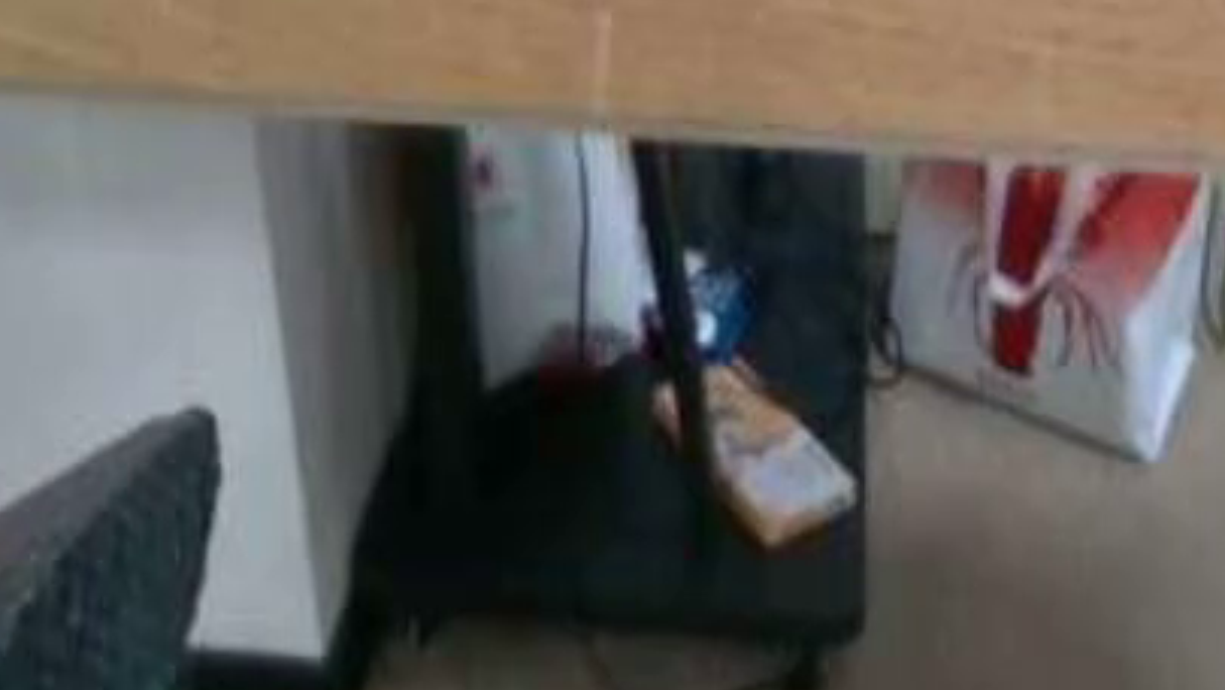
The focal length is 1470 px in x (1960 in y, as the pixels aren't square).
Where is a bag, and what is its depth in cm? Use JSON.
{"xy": [1042, 273], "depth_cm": 138.8}
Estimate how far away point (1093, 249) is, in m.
1.36
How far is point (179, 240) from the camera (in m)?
1.00
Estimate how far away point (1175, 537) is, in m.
1.34
